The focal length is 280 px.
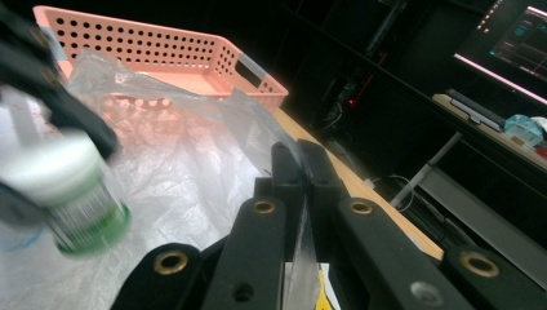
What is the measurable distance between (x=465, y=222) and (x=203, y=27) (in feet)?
5.56

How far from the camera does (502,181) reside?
1334mm

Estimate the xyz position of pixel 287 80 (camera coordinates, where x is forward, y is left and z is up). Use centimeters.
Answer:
(150.0, -7.6, 39.5)

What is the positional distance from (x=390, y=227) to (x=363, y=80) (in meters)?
2.06

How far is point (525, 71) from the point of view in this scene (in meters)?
1.19

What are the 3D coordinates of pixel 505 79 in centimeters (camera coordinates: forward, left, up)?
(123.9, -103.4, 33.5)

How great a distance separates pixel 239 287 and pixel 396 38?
2.12 metres

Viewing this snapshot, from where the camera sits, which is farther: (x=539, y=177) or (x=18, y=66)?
(x=539, y=177)

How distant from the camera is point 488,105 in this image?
57.90 inches

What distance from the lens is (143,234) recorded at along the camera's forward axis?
0.25 meters

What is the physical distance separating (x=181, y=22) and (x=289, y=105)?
2.274 feet

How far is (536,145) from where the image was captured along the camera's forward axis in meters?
1.01

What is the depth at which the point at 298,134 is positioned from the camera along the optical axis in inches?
22.32

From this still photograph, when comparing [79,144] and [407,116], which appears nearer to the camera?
[79,144]

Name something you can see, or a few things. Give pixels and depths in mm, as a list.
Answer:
- bottle (71, 194): 124 mm

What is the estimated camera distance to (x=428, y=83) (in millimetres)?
1728

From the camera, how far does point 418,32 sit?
1.76 m

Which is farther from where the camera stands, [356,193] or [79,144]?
[356,193]
